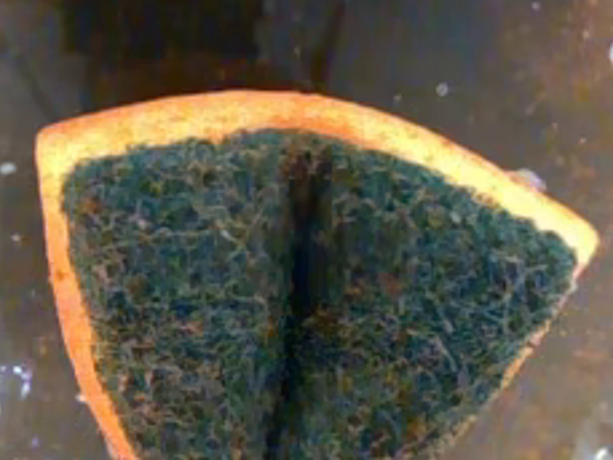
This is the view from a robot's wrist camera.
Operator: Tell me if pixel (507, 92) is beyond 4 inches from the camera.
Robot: Yes
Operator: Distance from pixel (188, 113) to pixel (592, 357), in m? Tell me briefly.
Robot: In the real scene, pixel (592, 357) and pixel (188, 113) are separated by 0.106 metres, point to point.
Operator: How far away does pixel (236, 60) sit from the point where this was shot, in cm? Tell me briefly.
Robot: From where the picture was taken, pixel (236, 60) is about 14.1 centimetres away.
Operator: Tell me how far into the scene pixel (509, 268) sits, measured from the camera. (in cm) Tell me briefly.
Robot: In this image, the depth of pixel (509, 268) is roughly 8.5 centimetres.
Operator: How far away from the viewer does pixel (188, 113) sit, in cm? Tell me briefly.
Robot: Pixel (188, 113) sits 8.8 centimetres from the camera.
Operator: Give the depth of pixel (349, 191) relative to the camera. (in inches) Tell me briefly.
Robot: Along the camera's viewing axis, pixel (349, 191) is 3.4 inches out.
